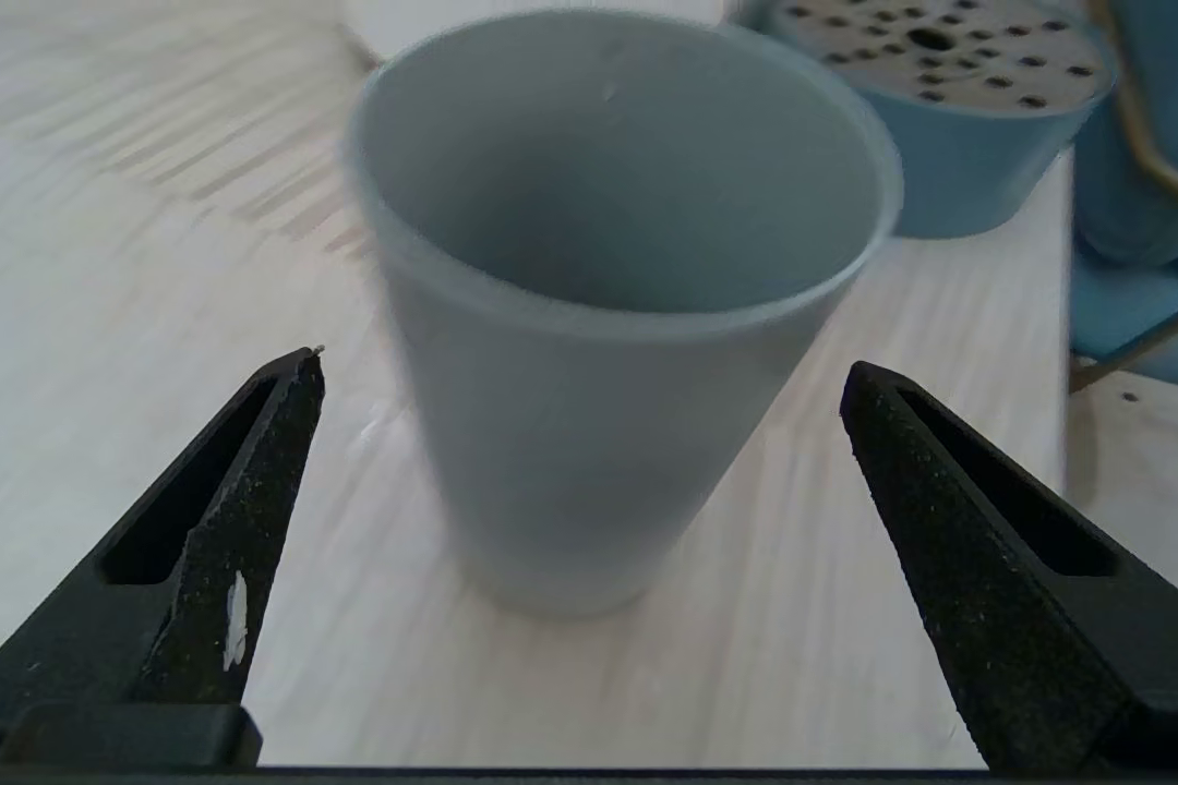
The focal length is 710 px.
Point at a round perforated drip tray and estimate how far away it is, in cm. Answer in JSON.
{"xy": [995, 56], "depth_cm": 26.3}
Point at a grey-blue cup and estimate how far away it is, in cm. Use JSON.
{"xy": [627, 172], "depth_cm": 14.2}
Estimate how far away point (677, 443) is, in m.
0.107
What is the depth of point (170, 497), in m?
0.090
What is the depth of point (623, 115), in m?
0.134
